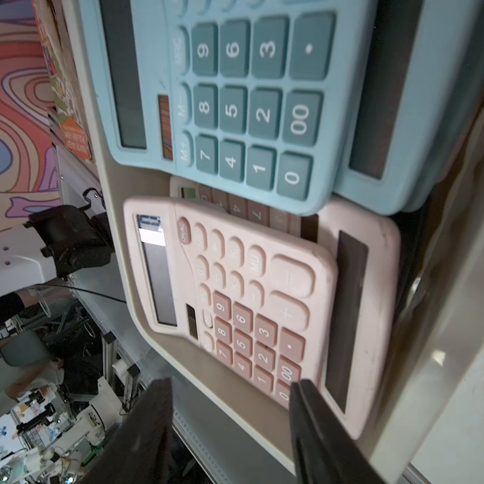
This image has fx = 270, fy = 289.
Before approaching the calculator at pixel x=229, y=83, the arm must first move 0.4 cm to the left and 9.3 cm up.
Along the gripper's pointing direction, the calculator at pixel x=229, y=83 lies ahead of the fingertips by 7.5 cm.
